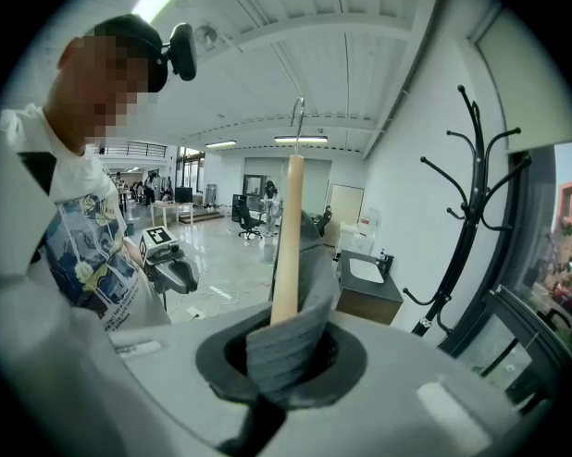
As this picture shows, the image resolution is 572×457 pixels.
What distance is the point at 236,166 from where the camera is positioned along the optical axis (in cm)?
480.8

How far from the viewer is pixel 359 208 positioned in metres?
3.598

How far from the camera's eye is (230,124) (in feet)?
9.478

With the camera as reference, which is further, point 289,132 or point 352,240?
point 289,132

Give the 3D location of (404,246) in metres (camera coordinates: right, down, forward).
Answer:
(1.006, 0.150, 0.976)

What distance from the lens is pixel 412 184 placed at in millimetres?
983

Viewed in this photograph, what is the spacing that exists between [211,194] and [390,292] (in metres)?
6.003

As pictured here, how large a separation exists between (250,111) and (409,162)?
286.9 centimetres

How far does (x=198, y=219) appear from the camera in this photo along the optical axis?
4207mm

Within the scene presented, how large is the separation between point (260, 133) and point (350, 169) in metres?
2.737

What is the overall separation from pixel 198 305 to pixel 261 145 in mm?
4780

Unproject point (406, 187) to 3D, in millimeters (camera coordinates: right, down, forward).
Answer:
(1187, -413, 1095)

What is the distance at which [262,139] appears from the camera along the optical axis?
3.748m

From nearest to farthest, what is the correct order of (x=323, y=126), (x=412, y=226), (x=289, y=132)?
(x=412, y=226)
(x=323, y=126)
(x=289, y=132)

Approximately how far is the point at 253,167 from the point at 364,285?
16.227ft

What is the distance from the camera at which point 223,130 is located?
125.24 inches

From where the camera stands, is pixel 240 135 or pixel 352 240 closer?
pixel 352 240

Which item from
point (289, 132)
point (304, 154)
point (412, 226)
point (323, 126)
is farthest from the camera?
point (304, 154)

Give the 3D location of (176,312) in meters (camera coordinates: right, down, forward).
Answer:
(-1.205, 0.911, 1.157)

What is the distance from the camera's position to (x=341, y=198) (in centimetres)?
373.2

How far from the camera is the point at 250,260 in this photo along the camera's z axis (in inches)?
100.90

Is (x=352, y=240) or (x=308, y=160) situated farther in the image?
(x=308, y=160)

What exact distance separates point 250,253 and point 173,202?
3.198 metres
